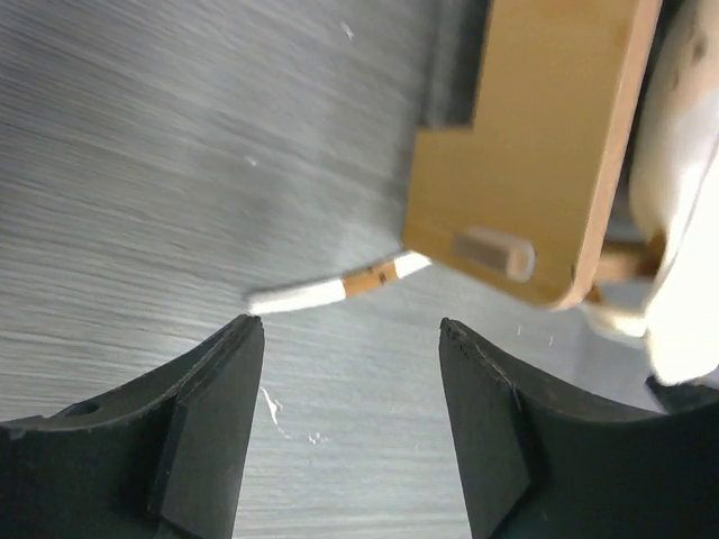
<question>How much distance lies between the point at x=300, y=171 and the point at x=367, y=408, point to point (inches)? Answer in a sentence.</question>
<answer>It's about 5.6 in.</answer>
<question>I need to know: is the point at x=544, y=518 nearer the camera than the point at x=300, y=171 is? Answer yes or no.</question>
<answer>yes</answer>
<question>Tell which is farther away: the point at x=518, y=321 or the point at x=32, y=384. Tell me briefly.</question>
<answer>Looks like the point at x=518, y=321.</answer>
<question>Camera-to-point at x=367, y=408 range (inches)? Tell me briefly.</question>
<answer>Looks like 10.2 in.</answer>
